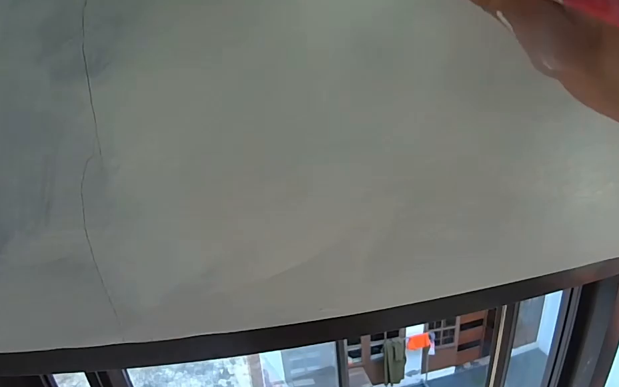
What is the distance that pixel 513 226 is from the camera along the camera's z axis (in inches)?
11.32

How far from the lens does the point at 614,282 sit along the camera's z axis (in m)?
0.396

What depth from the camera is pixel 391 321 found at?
348 millimetres

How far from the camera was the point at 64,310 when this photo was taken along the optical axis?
248 millimetres

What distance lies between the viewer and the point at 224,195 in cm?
24.8
